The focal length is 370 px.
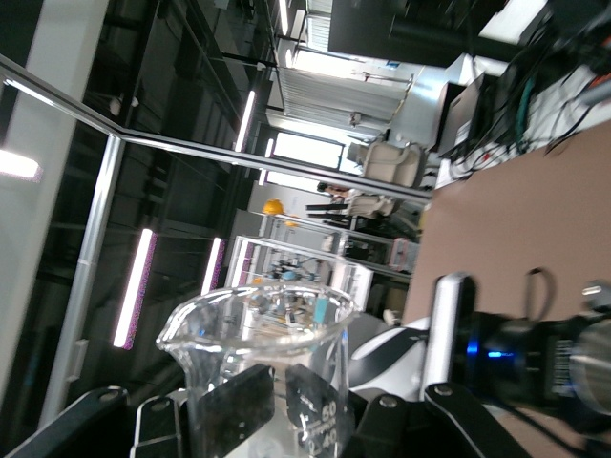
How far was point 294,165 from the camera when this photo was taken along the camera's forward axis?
1.304m

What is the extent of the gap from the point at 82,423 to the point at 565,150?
28.70 inches

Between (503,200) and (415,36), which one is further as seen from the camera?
(503,200)

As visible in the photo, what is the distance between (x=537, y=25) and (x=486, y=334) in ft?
2.517

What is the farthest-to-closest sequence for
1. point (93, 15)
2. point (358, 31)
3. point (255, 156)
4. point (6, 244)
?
1. point (93, 15)
2. point (6, 244)
3. point (255, 156)
4. point (358, 31)

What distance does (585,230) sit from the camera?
0.521 m

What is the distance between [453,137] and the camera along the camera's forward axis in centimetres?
106.6

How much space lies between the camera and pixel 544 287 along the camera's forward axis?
1.910 feet

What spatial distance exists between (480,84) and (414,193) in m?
0.434

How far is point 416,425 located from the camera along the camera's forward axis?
0.327 ft

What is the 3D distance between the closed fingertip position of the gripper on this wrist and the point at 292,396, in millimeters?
66

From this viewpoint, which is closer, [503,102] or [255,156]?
[503,102]

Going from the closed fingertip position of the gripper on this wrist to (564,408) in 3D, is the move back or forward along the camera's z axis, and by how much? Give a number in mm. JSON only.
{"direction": "forward", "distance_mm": 40}

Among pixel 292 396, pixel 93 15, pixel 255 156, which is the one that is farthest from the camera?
pixel 93 15

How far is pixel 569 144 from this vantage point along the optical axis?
601 mm

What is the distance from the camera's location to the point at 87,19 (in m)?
2.360

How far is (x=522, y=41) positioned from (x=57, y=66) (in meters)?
2.647

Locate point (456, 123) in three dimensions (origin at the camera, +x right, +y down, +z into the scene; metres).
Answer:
(0.432, -0.310, 1.064)

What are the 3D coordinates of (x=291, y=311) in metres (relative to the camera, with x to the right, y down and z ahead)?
(-0.006, 0.030, 0.139)

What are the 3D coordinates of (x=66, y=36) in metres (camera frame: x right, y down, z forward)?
(-1.546, -1.243, 2.345)

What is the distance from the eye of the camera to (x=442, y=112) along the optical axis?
1209 millimetres

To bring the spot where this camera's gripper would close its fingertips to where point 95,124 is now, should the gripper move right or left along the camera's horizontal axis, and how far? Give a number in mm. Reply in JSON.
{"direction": "left", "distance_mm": 662}

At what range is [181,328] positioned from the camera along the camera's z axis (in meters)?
0.112

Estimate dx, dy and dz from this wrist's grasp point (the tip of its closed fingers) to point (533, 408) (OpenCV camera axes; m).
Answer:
(0.145, 0.047, 0.054)

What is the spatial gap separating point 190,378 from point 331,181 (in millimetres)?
1230

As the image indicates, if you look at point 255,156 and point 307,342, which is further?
point 255,156

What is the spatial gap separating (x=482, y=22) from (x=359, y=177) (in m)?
0.653
